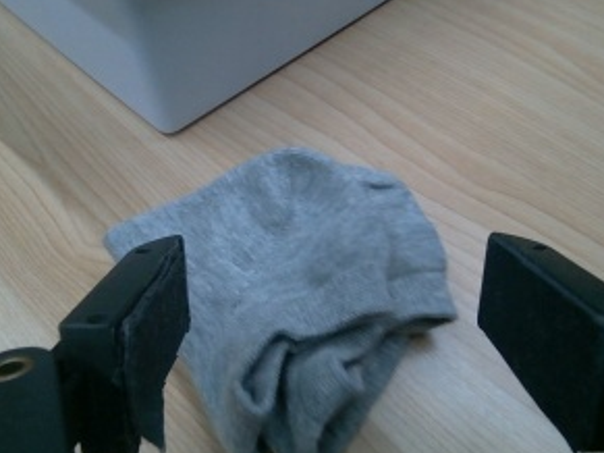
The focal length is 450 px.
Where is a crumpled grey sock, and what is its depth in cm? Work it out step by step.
Pixel: (306, 283)
Edges: (189, 368), (432, 228)
Size in the image = √((432 - 189)² + (368 - 228)²) = 280 px
Actual size ≈ 8.7 cm
Distance from the camera = focal length × actual size / size in the image = 450 × 8.7 / 280 = 14.0 cm
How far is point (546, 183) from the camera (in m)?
0.19
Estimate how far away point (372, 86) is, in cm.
22.2
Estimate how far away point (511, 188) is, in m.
0.19
